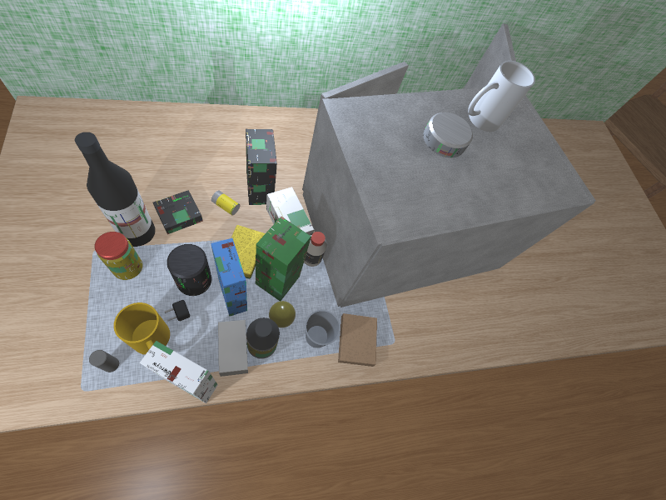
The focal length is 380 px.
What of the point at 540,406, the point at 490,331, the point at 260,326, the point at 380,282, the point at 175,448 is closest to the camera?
the point at 260,326

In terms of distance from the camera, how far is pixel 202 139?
1.00 metres

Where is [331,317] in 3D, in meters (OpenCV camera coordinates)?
(-0.003, 0.141, 0.783)

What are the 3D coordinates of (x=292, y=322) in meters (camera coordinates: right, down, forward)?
(-0.089, 0.160, 0.831)

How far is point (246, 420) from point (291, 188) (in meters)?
0.86

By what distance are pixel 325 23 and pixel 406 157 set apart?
17.93 inches

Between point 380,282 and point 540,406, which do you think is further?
point 540,406

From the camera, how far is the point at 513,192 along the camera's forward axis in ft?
2.27

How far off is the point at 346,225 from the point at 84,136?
1.484ft

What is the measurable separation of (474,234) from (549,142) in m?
0.29

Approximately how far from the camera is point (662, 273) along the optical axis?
109.9 centimetres

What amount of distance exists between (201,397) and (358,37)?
34.76 inches

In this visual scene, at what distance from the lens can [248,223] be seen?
0.92 meters

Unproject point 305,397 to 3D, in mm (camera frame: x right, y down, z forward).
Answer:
(-102, 536, 1376)

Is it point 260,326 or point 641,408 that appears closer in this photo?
point 260,326

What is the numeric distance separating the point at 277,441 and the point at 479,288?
2.826 ft

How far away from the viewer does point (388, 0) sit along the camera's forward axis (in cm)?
86.7

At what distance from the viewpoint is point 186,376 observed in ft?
1.90

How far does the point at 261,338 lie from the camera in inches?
27.36

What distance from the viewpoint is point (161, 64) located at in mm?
932

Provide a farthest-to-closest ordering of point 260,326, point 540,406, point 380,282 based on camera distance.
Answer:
point 540,406 → point 380,282 → point 260,326

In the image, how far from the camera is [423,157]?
68.8 cm
